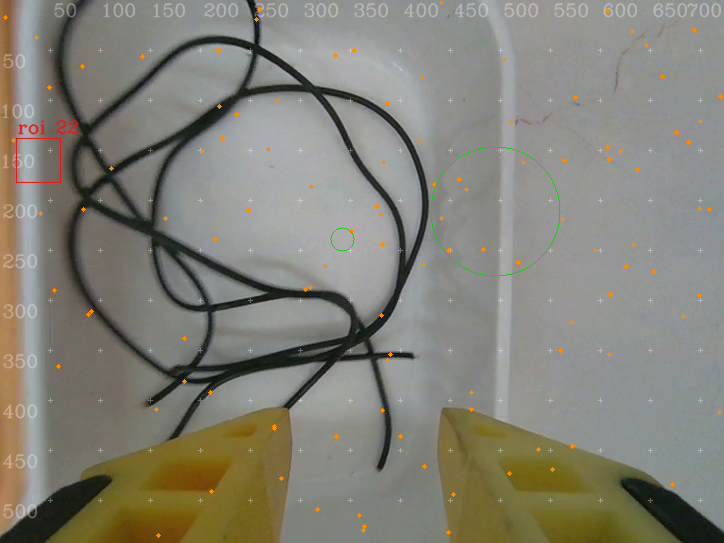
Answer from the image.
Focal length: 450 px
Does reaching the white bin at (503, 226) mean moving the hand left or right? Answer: right
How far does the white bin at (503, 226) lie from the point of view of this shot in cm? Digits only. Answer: 16
